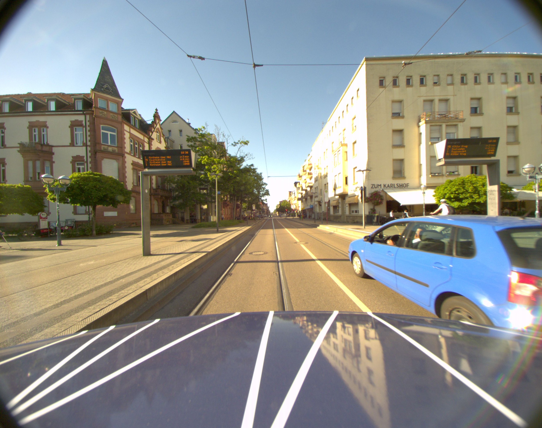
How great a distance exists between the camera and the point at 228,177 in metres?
24.0

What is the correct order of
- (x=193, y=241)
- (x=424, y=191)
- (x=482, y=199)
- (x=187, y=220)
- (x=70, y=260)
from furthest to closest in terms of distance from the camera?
(x=187, y=220) → (x=424, y=191) → (x=482, y=199) → (x=193, y=241) → (x=70, y=260)

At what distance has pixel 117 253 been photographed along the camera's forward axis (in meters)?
8.11

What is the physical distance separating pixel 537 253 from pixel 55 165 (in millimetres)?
34188

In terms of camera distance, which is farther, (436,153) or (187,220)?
(187,220)

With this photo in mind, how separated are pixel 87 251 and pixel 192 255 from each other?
23.9ft

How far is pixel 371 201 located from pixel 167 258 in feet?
66.6

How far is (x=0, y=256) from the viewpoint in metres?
8.36

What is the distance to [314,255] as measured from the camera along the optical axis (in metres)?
7.49

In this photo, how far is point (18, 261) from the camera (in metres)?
7.65

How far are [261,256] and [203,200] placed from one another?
1115 inches

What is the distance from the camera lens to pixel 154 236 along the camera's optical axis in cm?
1514

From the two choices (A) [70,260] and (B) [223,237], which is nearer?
(A) [70,260]

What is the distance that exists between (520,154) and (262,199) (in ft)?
169

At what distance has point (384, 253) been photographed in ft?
10.4

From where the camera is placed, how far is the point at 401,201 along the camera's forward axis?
18561 millimetres

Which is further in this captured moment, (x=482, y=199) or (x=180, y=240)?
(x=482, y=199)

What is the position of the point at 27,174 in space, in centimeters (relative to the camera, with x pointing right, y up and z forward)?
(-2723, 463, 2120)

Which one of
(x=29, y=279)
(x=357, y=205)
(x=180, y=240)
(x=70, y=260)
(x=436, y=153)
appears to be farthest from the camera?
(x=357, y=205)

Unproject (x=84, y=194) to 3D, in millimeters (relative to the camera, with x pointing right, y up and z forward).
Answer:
(-14098, 1601, 14276)

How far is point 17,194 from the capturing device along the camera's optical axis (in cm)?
1555

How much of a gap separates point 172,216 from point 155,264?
28.9m

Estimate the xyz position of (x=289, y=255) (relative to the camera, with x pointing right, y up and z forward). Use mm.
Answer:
(707, -1593, 7737)
